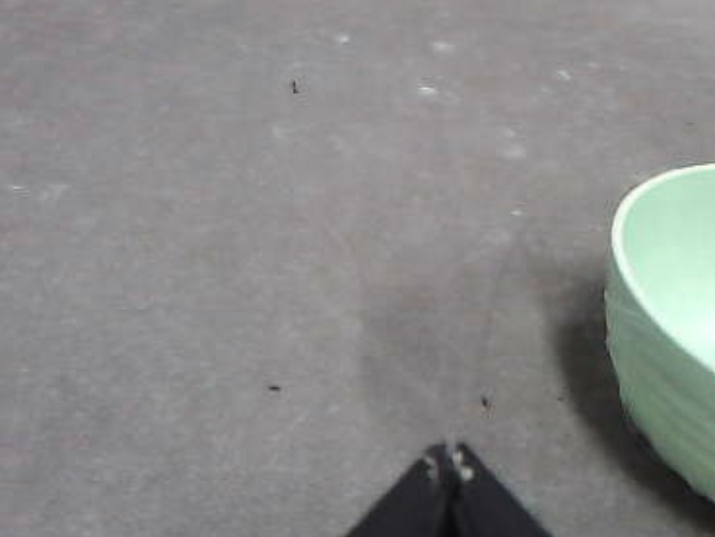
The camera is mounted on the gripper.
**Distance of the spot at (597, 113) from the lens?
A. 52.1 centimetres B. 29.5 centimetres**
A

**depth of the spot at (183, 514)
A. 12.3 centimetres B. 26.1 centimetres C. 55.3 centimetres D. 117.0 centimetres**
B

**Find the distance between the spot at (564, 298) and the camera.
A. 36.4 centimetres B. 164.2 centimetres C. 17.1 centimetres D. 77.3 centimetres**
A

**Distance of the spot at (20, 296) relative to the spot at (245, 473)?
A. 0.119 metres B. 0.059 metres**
A

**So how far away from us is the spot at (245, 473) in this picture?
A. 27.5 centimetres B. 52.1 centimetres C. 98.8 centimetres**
A

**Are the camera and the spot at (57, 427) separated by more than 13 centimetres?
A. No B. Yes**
B

